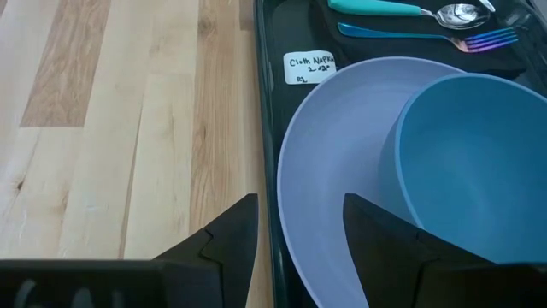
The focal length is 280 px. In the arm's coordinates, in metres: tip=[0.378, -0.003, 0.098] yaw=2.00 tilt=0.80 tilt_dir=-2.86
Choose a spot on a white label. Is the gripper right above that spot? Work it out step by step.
White label: at (310, 66)
Going straight down, the gripper lands at: (271, 236)
Gap right in the picture ≈ 0.039 m
Gap up in the picture ≈ 0.162 m
Picture right, in the arm's axes = (cos(yaw), sin(yaw)) = (cos(2.00), sin(2.00)) = (-0.416, 0.909)
Picture up, in the arm's axes = (-sin(yaw), cos(yaw)) = (-0.909, -0.416)
Move = gap right · picture right + gap up · picture up = 0.039 · (-0.416, 0.909) + 0.162 · (-0.909, -0.416) = (-0.163, -0.032) m
Goal = tip + move = (0.378, -0.003) + (-0.163, -0.032) = (0.215, -0.035) m
Length of the move = √((-0.163)² + (-0.032)²) = 0.166 m
Lined up (within 0.02 m)? 0.166 ≥ 0.02, so no
